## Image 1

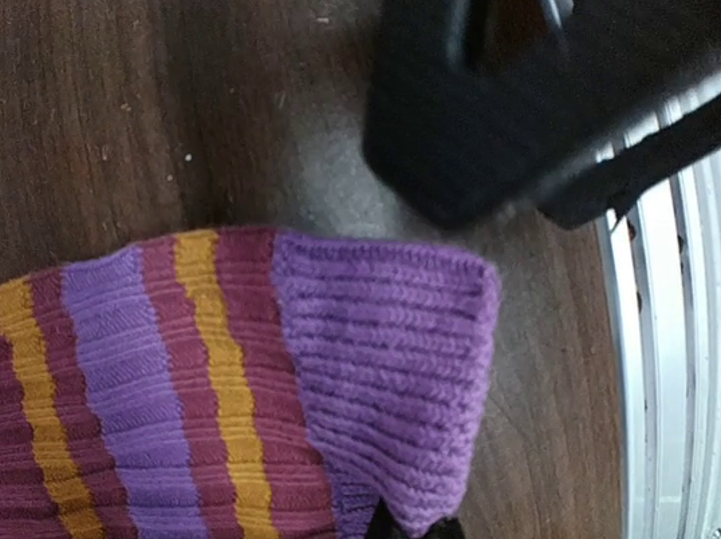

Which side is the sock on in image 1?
Left
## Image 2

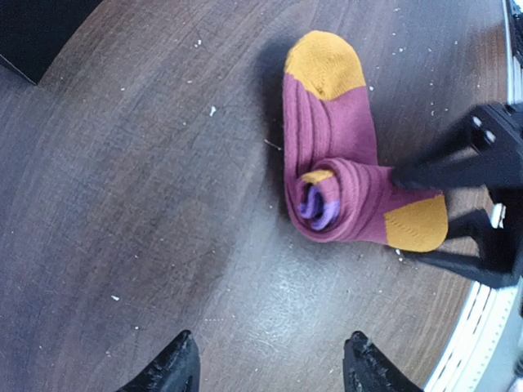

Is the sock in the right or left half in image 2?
Right
